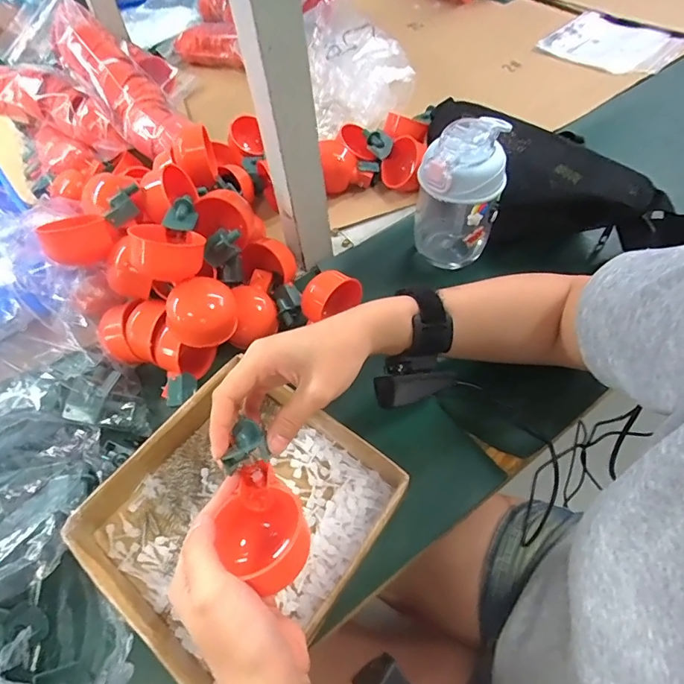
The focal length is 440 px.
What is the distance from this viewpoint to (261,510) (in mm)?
302

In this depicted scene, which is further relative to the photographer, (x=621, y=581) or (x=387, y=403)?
(x=387, y=403)

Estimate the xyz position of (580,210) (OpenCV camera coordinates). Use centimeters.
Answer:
(24.5, -13.5, 45.0)

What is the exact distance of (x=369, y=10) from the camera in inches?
39.09

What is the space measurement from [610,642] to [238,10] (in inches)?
18.75

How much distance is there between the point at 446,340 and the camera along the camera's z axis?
35.6 cm

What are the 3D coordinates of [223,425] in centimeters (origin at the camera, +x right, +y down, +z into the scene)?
(-7.8, 5.5, 28.8)

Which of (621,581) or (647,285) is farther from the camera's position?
(647,285)

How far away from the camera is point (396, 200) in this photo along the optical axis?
1.866ft

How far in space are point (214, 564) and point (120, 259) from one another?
29.7 centimetres

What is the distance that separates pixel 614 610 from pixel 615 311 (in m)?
0.18

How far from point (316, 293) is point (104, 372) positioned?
216mm

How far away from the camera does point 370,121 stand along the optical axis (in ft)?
2.02

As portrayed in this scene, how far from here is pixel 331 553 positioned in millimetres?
327

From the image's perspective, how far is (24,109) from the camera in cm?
60.0

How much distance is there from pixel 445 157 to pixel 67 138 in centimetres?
54.2

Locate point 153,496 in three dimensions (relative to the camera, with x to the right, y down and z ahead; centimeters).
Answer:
(-15.8, 12.9, 36.6)

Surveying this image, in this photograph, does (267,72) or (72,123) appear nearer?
(267,72)

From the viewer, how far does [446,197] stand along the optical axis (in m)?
0.42

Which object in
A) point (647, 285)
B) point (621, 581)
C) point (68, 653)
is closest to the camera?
point (621, 581)

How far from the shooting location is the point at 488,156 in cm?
40.4

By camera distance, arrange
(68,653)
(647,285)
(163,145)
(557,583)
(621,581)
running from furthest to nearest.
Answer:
(163,145) → (557,583) → (68,653) → (647,285) → (621,581)

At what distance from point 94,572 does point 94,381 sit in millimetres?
175
